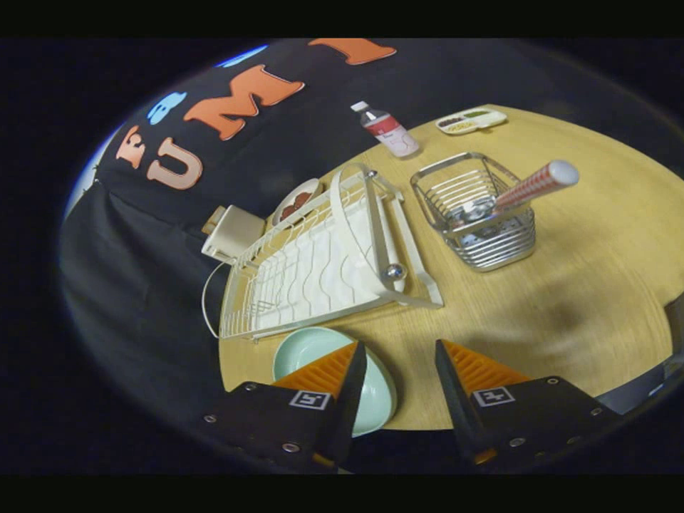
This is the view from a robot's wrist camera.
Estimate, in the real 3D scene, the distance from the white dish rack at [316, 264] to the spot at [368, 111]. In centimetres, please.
32.1 cm
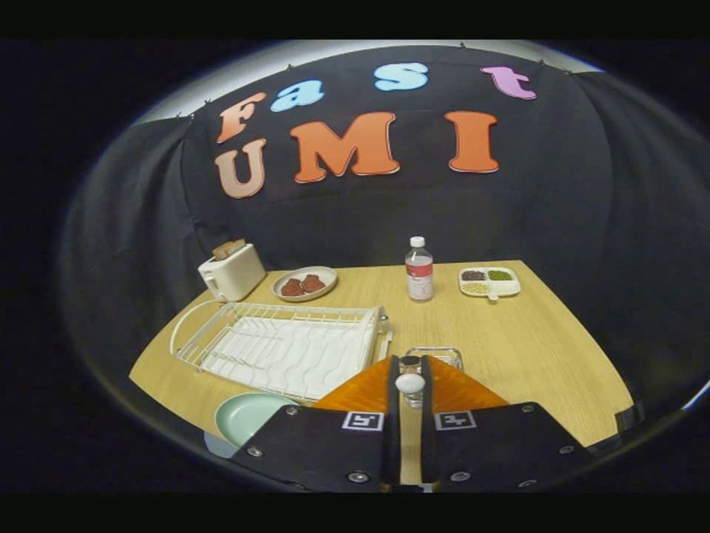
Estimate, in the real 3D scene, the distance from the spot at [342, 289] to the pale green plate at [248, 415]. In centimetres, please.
41.0 cm
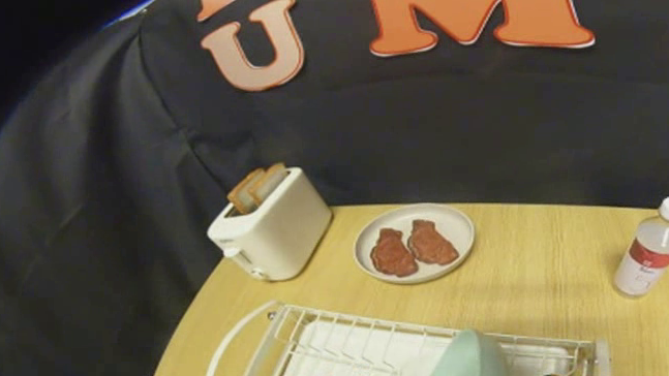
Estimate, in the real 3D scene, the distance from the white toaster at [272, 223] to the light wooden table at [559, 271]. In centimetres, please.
44.0 cm
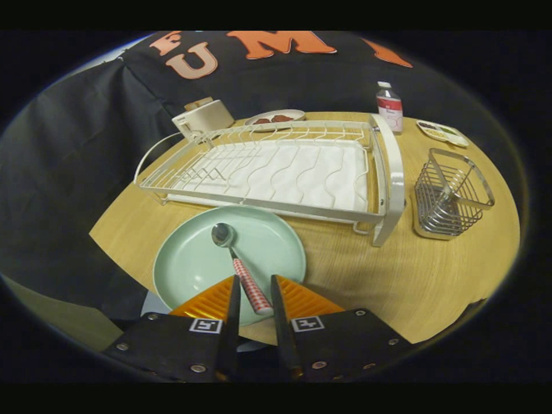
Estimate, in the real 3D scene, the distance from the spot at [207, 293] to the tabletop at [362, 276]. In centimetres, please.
16.7 cm
